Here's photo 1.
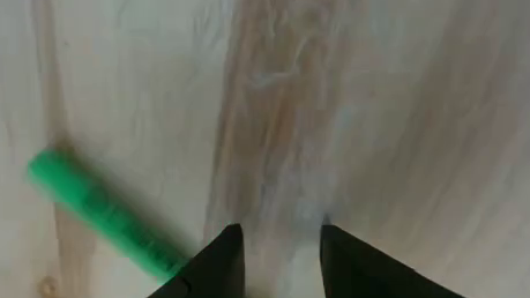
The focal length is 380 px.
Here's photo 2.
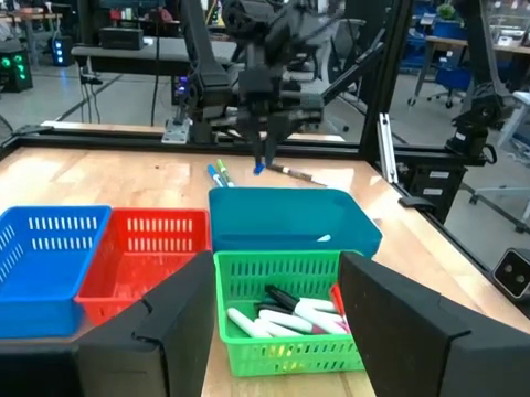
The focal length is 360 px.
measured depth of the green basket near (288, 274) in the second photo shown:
372 millimetres.
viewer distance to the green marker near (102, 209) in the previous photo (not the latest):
104 millimetres.
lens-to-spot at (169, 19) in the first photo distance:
88 millimetres.
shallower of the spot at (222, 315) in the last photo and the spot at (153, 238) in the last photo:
The spot at (222, 315) in the last photo.
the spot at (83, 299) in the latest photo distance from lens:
278 millimetres.
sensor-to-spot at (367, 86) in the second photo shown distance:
746 millimetres.
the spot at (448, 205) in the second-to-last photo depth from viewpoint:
107 millimetres.
